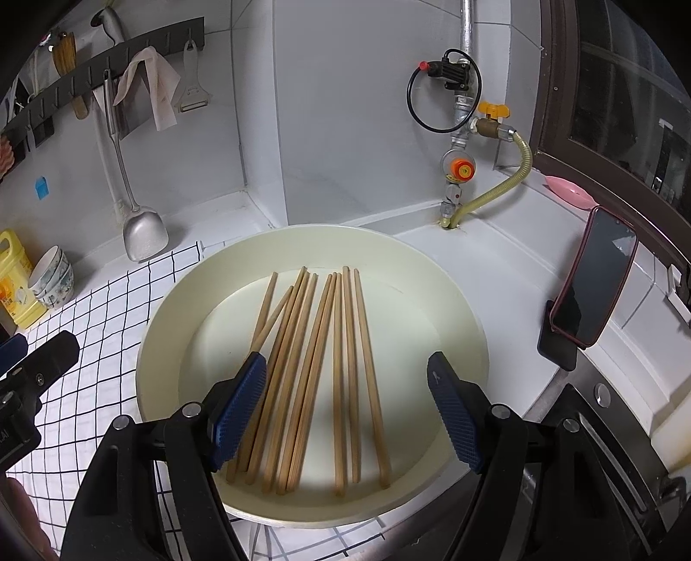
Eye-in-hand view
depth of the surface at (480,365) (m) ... 0.17
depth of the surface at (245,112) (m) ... 0.34
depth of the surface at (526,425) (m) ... 0.06
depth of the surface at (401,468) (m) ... 0.16
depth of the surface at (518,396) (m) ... 0.22
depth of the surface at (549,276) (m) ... 0.31
